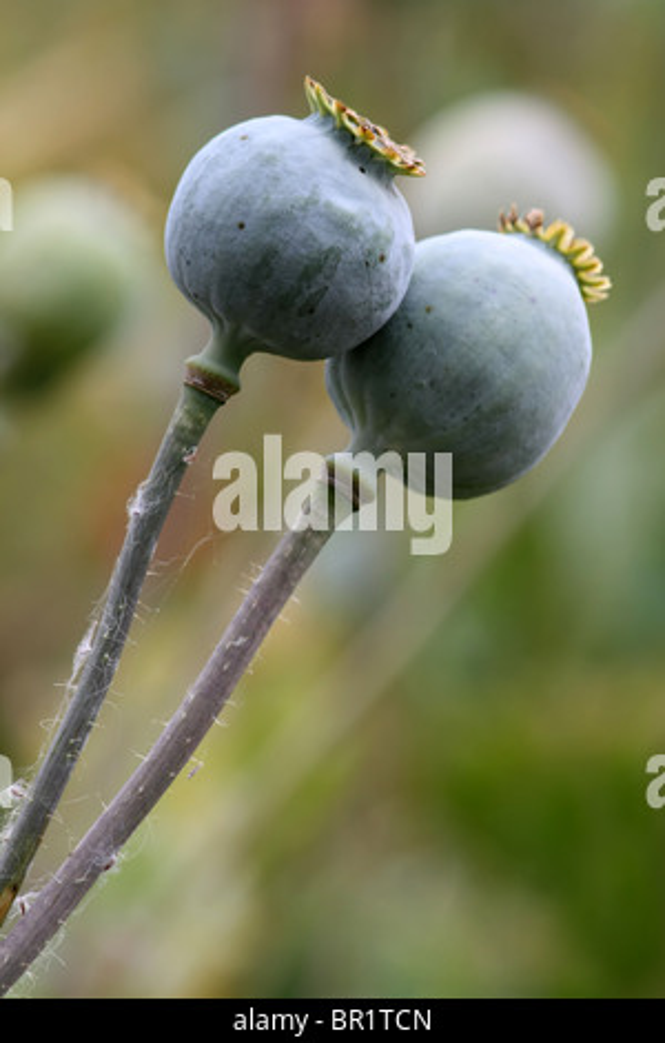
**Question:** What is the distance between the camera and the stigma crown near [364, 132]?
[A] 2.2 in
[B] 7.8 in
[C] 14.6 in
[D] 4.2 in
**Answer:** C

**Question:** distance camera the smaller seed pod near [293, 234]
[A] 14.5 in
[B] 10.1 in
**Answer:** A

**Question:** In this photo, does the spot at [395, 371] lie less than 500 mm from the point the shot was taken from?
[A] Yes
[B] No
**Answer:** A

